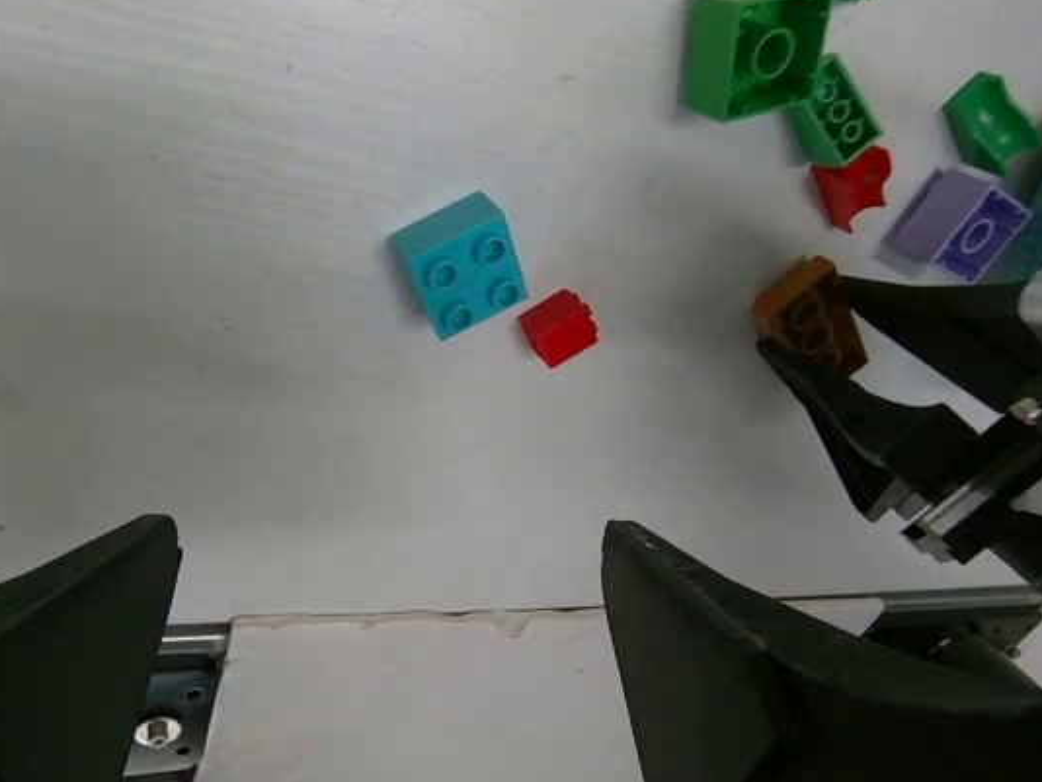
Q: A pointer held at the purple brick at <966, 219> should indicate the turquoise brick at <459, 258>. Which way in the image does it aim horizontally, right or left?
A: Left
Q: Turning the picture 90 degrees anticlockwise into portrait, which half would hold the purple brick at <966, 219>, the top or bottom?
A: Top
